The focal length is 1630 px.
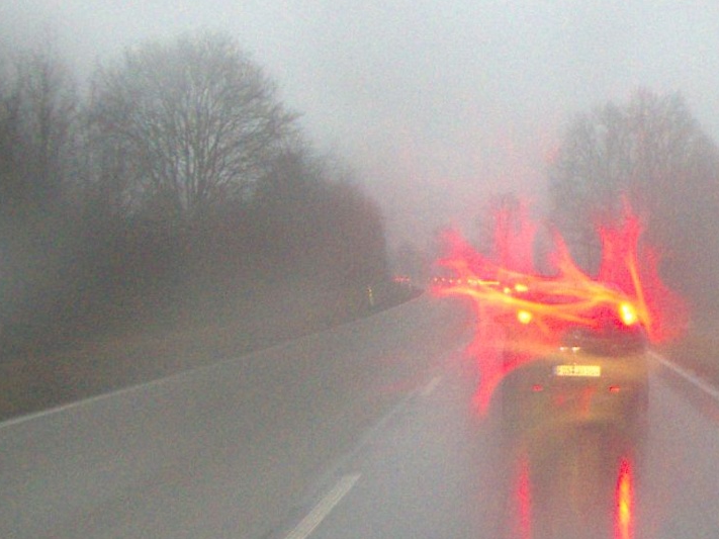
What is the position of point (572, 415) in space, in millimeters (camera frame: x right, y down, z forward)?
(2262, 1484, 17265)

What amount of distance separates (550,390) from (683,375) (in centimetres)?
143

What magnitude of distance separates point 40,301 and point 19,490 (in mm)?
25806

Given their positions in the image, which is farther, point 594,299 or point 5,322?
point 5,322

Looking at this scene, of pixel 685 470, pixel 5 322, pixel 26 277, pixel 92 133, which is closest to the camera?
pixel 685 470

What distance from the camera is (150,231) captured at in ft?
156

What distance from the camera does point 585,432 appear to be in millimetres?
17316

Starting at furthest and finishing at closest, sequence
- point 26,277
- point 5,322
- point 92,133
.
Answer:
point 92,133
point 26,277
point 5,322

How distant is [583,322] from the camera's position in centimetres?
1735

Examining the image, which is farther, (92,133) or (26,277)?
(92,133)

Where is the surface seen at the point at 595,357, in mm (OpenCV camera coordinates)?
(2511, 895, 17310)

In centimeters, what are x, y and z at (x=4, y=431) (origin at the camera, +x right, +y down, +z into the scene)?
(-342, 151, 1660)

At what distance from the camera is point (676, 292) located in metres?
17.2

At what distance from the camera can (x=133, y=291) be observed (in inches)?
1666

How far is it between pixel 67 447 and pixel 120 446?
443 millimetres

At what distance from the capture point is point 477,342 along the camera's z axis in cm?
1743

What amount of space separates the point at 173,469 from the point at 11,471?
47.1 inches

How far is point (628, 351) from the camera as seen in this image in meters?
17.2

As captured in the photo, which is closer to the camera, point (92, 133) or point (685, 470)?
point (685, 470)

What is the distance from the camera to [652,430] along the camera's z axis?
1719cm

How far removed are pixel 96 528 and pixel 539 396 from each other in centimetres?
826

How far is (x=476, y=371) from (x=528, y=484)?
4.17 ft

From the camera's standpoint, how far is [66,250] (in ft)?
130
